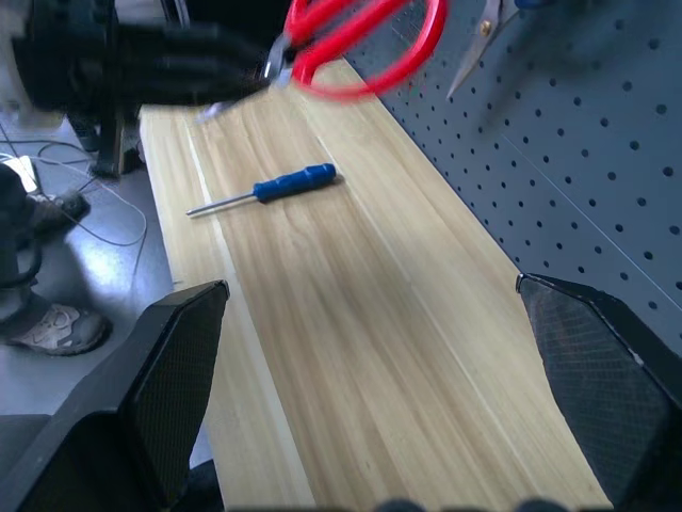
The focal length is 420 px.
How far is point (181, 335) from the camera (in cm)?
7.7
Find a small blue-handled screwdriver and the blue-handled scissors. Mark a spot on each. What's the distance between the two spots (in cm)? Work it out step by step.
Small blue-handled screwdriver: pixel (313, 176), depth ≈ 42.3 cm
Blue-handled scissors: pixel (486, 34), depth ≈ 27.5 cm
Offset across the image ≈ 13.9 cm
Depth offset = 42.3 − 27.5 = 14.8 cm
Distance = √(offset across the image² + depth offset²) = √(13.9² + 14.8²) = 20.3 cm
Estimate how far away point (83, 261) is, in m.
1.211
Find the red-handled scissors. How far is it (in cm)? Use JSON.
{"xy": [306, 20], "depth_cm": 19.6}
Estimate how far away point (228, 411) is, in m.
0.300
